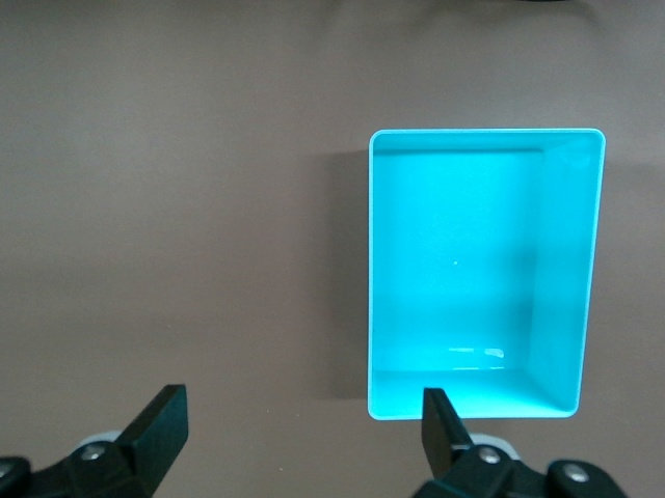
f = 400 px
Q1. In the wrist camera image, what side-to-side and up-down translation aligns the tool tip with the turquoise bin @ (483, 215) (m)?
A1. right by 0.204 meters, then up by 0.064 meters

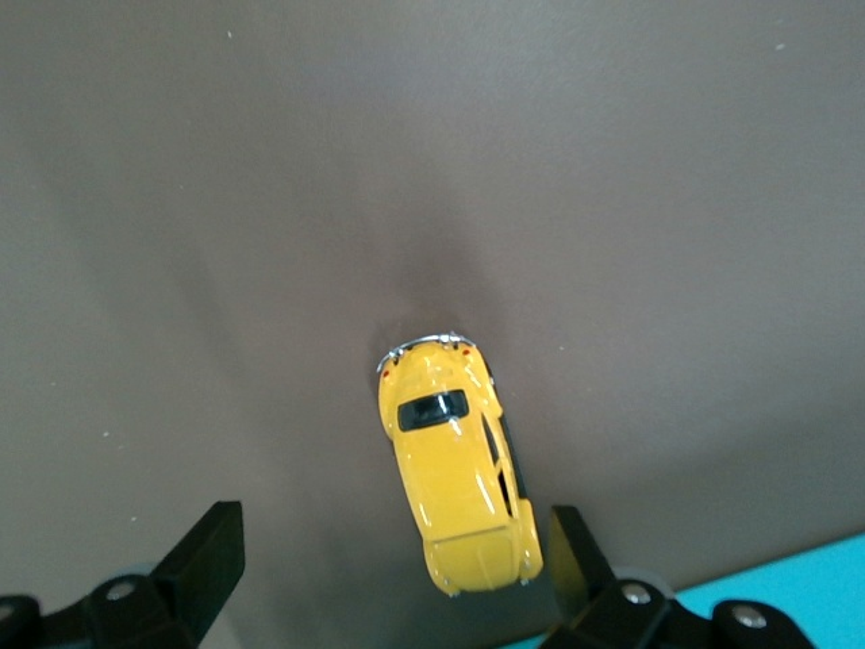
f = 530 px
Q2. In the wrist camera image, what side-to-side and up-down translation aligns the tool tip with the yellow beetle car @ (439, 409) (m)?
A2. right by 0.013 meters, then up by 0.026 meters

